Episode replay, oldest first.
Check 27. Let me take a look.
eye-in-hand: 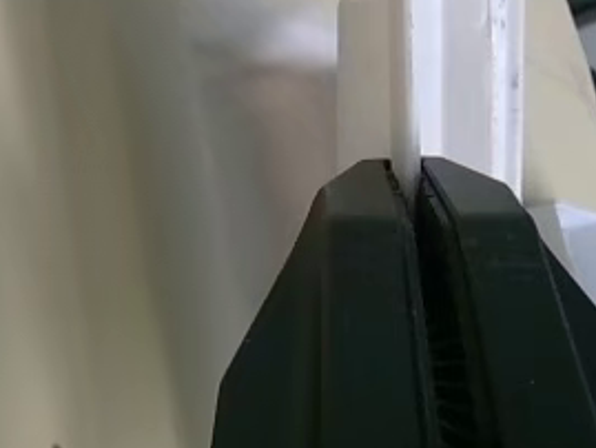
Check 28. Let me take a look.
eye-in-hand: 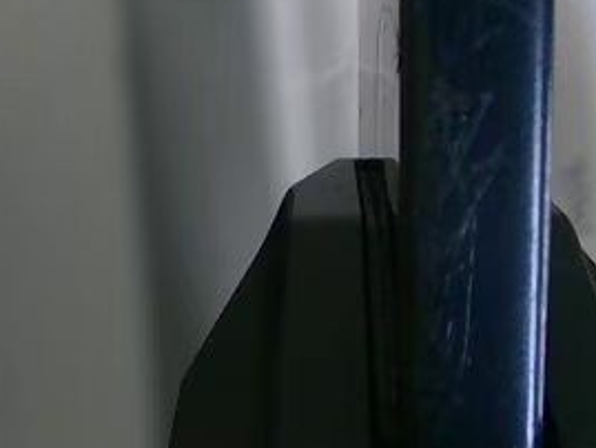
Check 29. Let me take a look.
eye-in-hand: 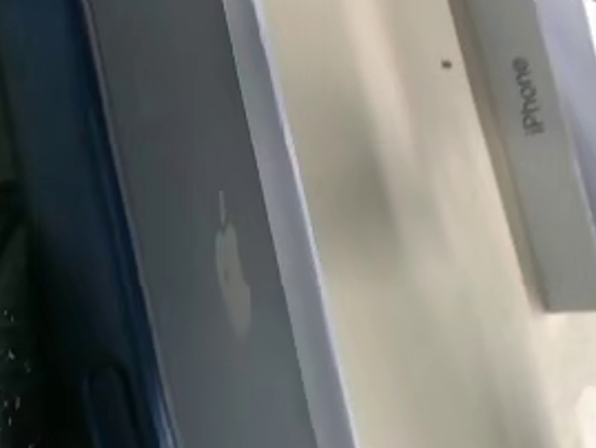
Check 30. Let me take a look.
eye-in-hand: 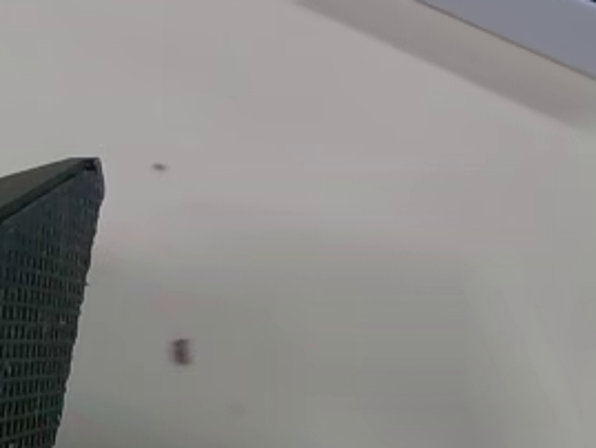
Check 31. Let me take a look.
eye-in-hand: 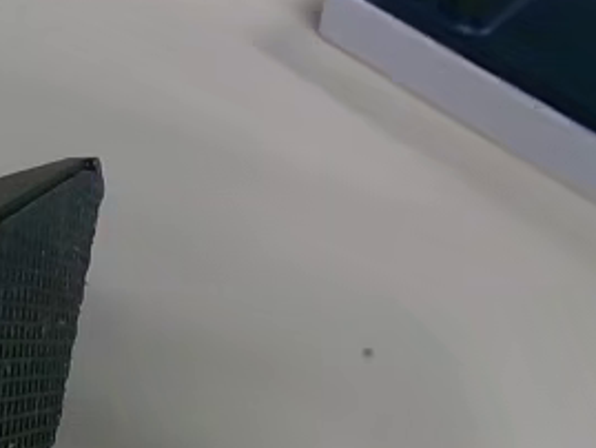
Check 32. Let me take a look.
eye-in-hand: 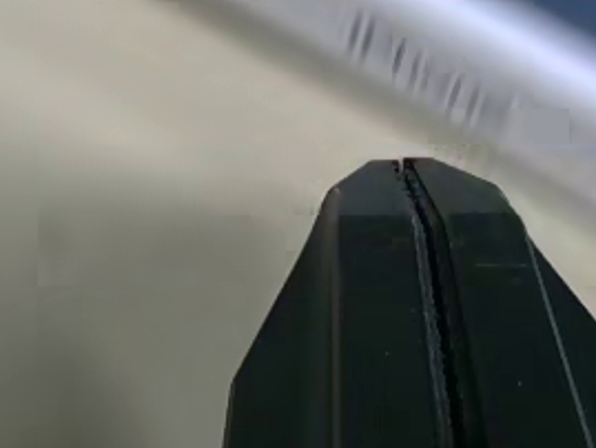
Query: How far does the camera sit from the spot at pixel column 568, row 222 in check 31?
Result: around 23.4 centimetres
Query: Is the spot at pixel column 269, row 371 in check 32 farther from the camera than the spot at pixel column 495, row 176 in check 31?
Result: no
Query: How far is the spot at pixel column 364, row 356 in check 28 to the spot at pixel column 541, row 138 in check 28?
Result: around 2.1 centimetres
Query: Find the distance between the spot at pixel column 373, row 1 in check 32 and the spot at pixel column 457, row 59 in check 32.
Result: around 1.5 centimetres
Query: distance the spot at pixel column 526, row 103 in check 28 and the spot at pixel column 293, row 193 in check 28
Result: around 2.9 centimetres
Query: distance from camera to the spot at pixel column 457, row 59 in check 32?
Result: around 12.4 centimetres
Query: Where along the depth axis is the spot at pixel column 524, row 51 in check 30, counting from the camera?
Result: around 22.2 centimetres
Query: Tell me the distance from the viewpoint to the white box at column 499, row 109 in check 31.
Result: around 24.5 centimetres
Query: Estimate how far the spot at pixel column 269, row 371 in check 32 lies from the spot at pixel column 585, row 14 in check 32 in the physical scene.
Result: around 8.3 centimetres
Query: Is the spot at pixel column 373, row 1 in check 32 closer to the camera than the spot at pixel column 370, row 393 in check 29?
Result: yes
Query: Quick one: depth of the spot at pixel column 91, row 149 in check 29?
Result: around 7.5 centimetres
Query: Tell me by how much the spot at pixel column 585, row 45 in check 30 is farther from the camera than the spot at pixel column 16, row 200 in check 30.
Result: around 13.3 centimetres
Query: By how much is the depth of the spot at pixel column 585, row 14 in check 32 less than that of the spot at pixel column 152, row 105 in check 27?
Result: 8.3 centimetres
